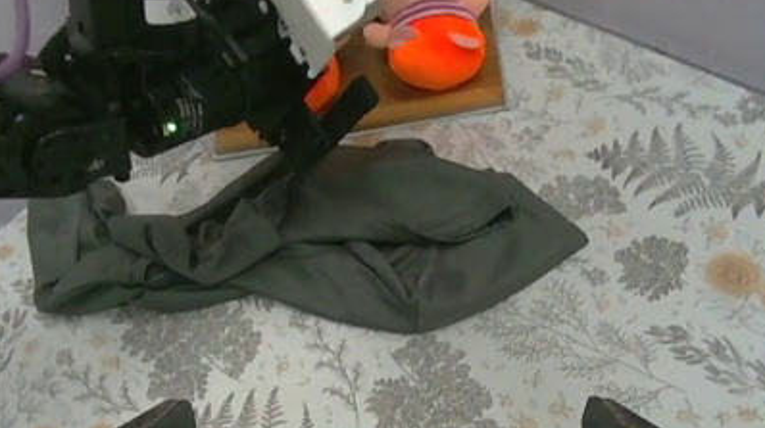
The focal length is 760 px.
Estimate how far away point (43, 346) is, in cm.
67.9
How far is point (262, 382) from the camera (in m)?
0.613
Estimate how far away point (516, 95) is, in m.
0.728
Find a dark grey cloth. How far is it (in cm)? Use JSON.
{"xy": [396, 238], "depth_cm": 63.7}
